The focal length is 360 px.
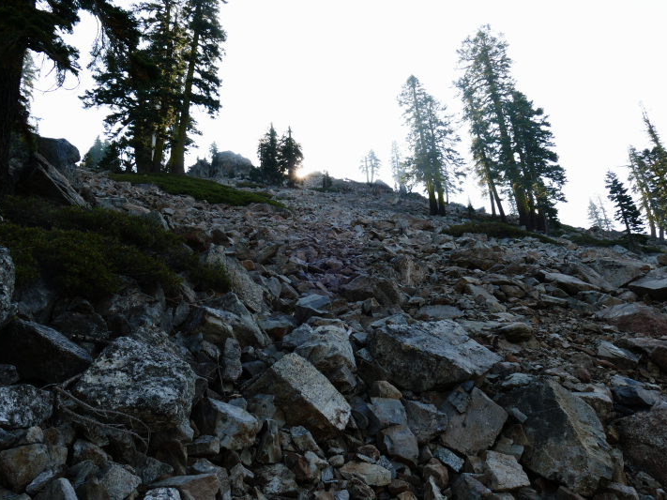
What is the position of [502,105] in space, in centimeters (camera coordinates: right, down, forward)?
(1352, -1155, 2889)

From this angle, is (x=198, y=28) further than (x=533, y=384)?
Yes

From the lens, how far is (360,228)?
16.2m

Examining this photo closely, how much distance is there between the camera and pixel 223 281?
649 cm

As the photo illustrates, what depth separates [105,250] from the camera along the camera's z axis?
5.38 meters

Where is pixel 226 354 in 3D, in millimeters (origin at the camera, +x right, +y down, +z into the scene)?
(-1333, 1301, 4502)

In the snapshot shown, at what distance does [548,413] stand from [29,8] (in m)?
11.1

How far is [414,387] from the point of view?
4.84 m

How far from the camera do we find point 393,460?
3830 mm

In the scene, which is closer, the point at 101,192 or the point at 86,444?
the point at 86,444

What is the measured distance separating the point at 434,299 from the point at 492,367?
2.89 metres

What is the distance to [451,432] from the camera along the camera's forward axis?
4188 mm

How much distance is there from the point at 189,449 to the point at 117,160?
2971 centimetres

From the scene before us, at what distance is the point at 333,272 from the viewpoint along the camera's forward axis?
986 centimetres

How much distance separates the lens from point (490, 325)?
6580mm

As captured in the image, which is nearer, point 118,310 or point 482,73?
point 118,310

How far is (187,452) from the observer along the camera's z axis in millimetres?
3174

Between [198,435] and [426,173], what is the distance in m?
33.5

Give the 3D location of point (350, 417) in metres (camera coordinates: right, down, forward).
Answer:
(0.20, 1.93, 4.15)

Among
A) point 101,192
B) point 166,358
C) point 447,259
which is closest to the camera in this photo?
point 166,358

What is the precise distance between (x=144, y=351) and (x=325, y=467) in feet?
6.95

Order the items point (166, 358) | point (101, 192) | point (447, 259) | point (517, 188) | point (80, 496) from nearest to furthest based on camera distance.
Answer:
point (80, 496) → point (166, 358) → point (447, 259) → point (101, 192) → point (517, 188)

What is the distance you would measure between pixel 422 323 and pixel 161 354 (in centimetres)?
408
